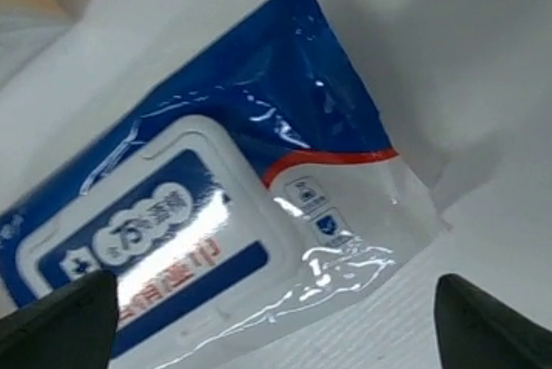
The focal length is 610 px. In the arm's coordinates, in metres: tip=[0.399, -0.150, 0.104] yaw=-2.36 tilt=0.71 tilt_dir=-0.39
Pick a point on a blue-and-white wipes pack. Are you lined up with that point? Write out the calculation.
Blue-and-white wipes pack: pixel (250, 201)
Spot straight below the gripper: (325, 239)
Gap right in the picture ≈ -0.023 m
Gap up in the picture ≈ 0.012 m
Picture right, in the arm's axes = (cos(yaw), sin(yaw)) = (cos(-2.36), sin(-2.36)) = (-0.710, -0.704)
Picture up, in the arm's axes = (-sin(yaw), cos(yaw)) = (0.704, -0.710)
Move = gap right * picture right + gap up * picture up = -0.023 * (-0.710, -0.704) + 0.012 * (0.704, -0.710) = (0.025, 0.008) m
Target = tip + move = (0.399, -0.150) + (0.025, 0.008) = (0.424, -0.142) m
Distance to move = sqrt(0.025^2 + 0.008^2) = 0.026 m
Lined up (within 0.02 m)? 0.026 >= 0.02, so no
